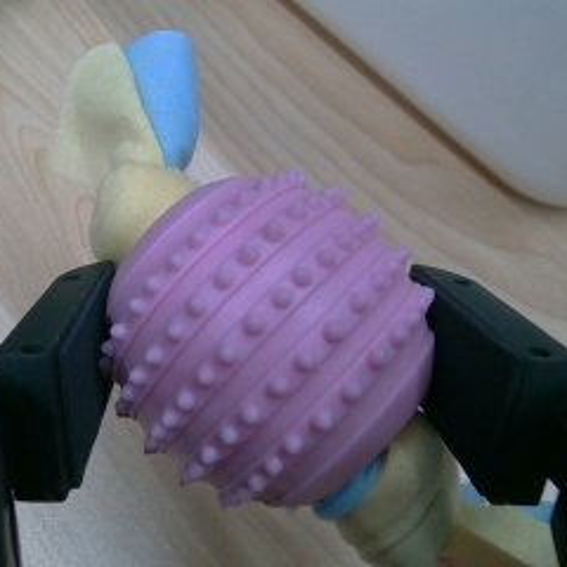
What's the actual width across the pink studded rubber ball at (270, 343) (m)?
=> Somewhere near 0.051 metres.
